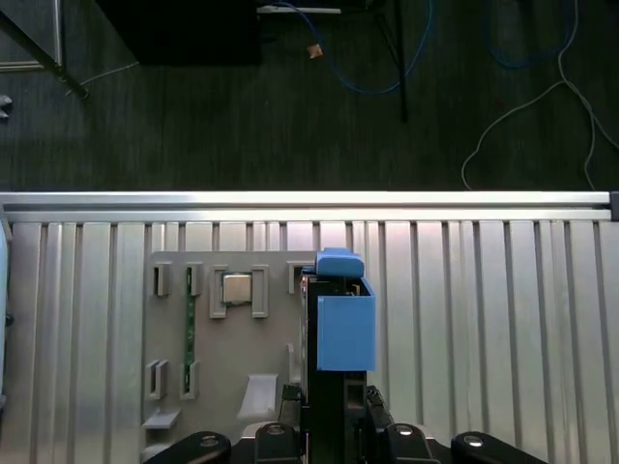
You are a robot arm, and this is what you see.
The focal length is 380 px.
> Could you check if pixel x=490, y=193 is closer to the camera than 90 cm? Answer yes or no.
yes
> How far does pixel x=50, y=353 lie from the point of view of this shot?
Somewhere near 43 cm.
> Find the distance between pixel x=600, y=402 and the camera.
I'd say 46 cm.
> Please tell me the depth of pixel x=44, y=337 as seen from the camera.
Estimated at 43 cm.
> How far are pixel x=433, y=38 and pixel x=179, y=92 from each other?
Best guess: 92 cm.
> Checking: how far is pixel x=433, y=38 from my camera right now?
It's roughly 137 cm from the lens.
